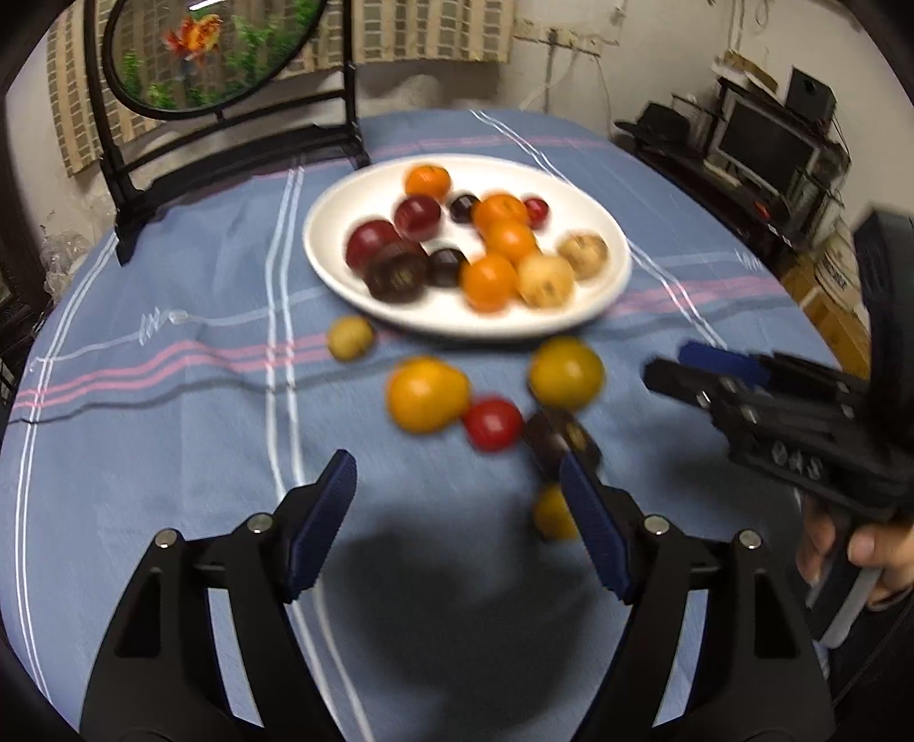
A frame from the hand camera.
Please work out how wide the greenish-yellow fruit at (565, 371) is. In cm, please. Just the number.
4.1
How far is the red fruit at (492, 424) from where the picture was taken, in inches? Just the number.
6.3
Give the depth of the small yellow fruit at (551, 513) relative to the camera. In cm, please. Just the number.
13.7
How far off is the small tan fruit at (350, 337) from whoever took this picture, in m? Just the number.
0.192
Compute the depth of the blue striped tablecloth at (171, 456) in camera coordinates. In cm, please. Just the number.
15.1
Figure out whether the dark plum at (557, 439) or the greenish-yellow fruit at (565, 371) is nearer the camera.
dark plum
